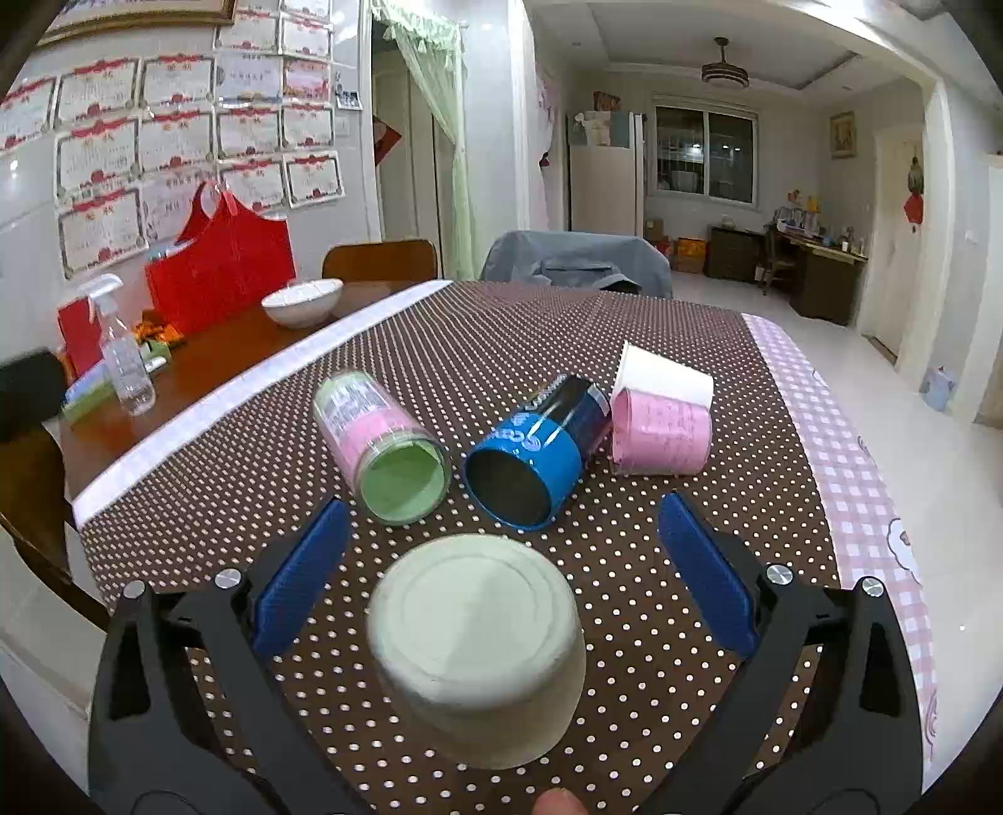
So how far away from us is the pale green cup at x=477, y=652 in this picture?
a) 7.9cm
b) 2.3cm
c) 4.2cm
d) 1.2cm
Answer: a)
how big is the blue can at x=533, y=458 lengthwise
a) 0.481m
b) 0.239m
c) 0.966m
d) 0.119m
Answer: d)
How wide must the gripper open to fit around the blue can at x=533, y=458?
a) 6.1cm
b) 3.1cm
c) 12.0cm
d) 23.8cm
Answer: a)
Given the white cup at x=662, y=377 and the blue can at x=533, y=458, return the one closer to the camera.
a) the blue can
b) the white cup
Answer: a)
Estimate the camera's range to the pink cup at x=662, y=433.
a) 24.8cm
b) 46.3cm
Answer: a)
